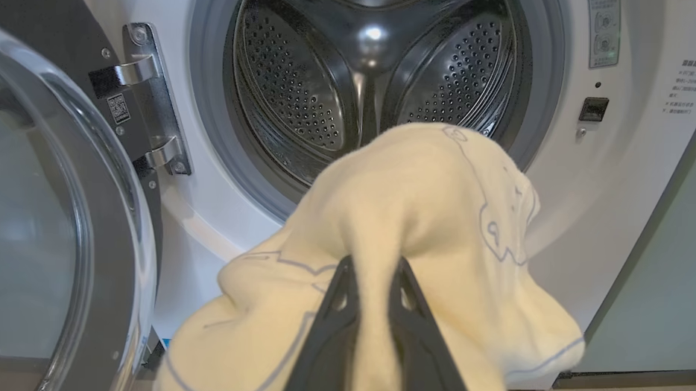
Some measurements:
So how far away from us is the point at [92, 354] in this picture in m? Answer: 0.257 metres
In three-dimensional space, how far apart are the point at [416, 331] and the point at [54, 57] in m? Answer: 0.289 metres
Would you say the point at [416, 331] is behind the point at [600, 129], depth-wise, from the camera's view? Yes or no? Answer: no
Work out which of the point at [54, 57] and the point at [220, 208] is closer to the camera. Answer: the point at [54, 57]
How far is the point at [33, 370] from me, looking through this camera in m? Answer: 0.263 metres
Looking at this photo, what's the depth of the point at [626, 141] in m? Answer: 0.319 metres
distance the point at [92, 354] and the point at [626, 141]
Measure in m. Answer: 0.469 metres
